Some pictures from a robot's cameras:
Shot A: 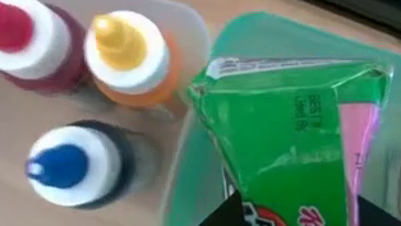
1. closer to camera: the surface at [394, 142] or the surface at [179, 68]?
The surface at [179, 68]
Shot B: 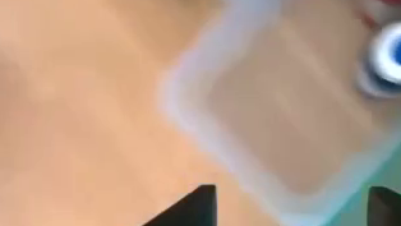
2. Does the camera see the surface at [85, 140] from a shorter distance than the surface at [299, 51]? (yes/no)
No
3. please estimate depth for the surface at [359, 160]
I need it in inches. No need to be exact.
~11 inches
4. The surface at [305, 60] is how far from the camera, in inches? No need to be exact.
~12 inches
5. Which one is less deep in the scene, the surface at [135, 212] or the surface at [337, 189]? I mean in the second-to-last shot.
The surface at [337, 189]
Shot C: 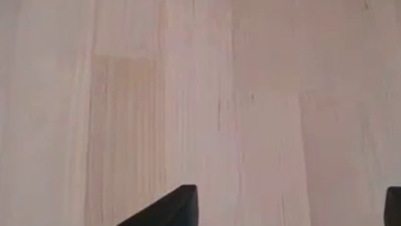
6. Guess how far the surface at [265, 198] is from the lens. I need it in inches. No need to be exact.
~11 inches
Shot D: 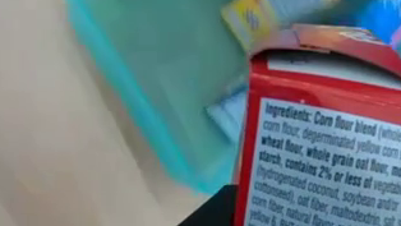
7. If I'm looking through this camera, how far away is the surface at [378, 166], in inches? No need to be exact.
~3 inches
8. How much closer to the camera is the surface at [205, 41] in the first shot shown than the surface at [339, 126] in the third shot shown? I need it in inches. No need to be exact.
2 inches
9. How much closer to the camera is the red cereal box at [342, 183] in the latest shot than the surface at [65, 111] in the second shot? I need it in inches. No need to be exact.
11 inches
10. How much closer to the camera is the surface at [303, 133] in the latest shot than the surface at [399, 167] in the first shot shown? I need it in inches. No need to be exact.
6 inches
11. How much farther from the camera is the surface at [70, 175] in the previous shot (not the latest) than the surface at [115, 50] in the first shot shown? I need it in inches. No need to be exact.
5 inches
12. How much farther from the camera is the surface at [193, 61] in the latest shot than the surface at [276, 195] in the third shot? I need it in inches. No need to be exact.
4 inches
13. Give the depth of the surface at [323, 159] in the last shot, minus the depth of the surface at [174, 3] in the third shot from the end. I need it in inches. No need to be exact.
-10 inches
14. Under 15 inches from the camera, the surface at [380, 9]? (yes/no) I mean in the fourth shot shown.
Yes
